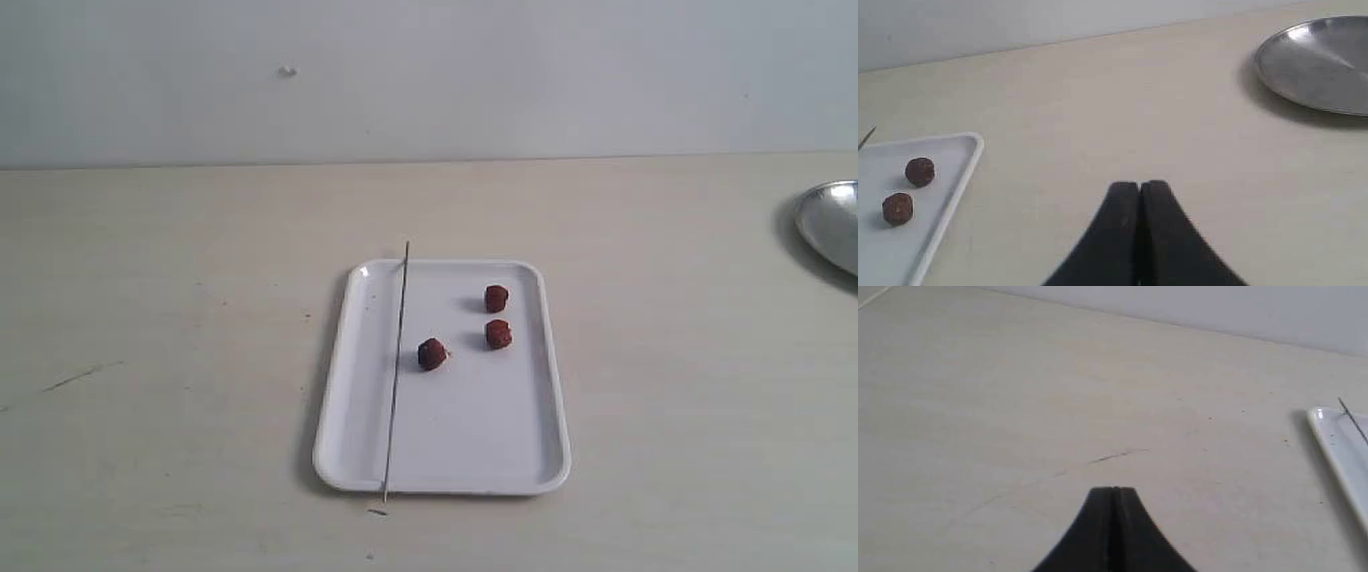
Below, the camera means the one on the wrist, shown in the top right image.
**Question:** Tell me which way, left or right, the TCP should go for the tray @ x=944, y=194.
1) right
2) left
**Answer:** 2

